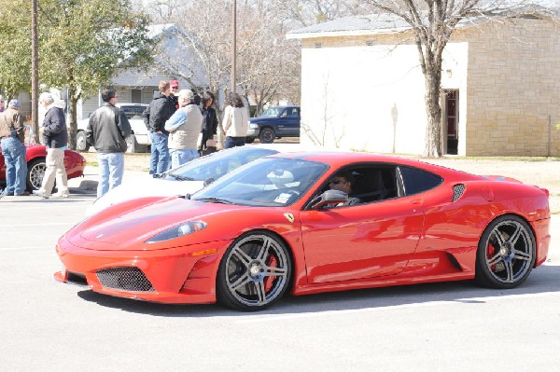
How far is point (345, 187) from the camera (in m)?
8.80
